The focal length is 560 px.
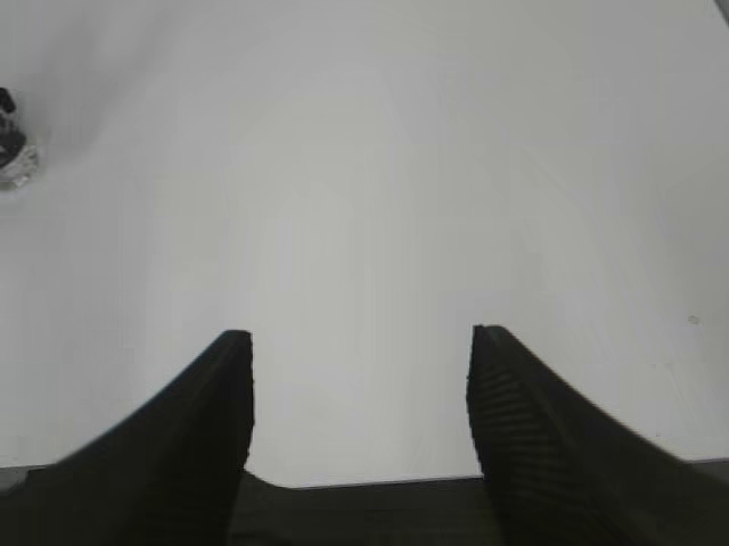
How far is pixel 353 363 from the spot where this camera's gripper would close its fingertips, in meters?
0.27

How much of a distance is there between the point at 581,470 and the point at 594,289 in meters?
0.36

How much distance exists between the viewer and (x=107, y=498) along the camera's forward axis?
64 millimetres

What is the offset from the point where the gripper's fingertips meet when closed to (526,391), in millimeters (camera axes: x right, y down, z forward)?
(27, -3, -32)

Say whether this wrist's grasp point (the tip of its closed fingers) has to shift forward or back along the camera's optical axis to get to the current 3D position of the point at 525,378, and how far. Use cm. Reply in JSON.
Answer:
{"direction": "back", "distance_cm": 2.8}

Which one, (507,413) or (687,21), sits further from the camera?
(687,21)

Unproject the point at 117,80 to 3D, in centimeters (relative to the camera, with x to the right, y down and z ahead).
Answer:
(-23.6, -16.3, 53.3)

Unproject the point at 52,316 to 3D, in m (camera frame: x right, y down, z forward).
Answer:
(-0.229, 0.047, 0.411)

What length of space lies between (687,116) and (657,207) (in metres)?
0.10

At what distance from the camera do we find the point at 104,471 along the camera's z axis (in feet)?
0.23

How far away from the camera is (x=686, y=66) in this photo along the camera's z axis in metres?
0.50

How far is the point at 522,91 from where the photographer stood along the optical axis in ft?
1.63

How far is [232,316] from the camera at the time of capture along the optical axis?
1.322 feet

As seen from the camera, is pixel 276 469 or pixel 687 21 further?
pixel 687 21

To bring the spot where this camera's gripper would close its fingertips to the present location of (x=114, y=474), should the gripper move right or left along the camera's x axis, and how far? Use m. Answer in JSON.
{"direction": "left", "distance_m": 0.030}

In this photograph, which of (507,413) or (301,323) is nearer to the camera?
(507,413)

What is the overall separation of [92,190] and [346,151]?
0.21m

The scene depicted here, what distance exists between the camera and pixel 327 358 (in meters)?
0.38

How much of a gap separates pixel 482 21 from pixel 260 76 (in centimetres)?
22.1

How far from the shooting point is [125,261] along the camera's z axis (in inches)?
17.05

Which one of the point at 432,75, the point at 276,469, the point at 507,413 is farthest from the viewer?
the point at 432,75

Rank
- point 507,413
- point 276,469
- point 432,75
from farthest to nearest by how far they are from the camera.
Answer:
point 432,75
point 276,469
point 507,413

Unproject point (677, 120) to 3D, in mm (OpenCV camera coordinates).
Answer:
(262, -112, 477)

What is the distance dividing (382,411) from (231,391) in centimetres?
27.7

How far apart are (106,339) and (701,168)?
475 mm

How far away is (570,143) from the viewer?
0.47 m

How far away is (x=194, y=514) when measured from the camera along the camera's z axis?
0.274 ft
